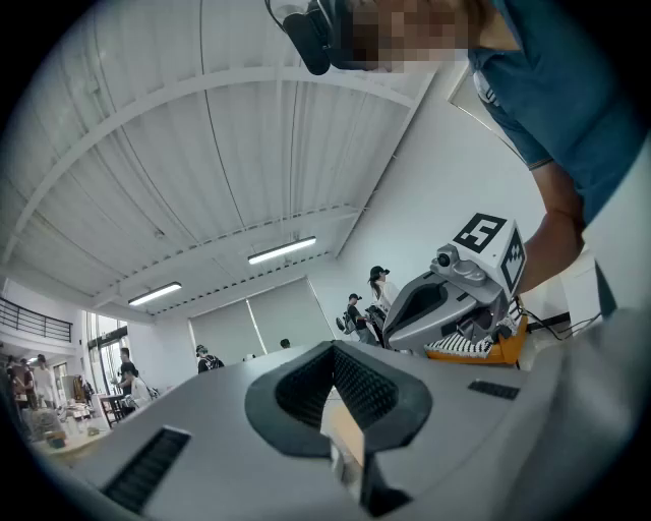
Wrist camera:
Report the depth value at point <332, 148>.
Close to 5 ft.
Find the depth of point <336, 276>.
I'd say 14 ft.
Distance of point <271, 308> from the lens?
Roughly 12 ft.
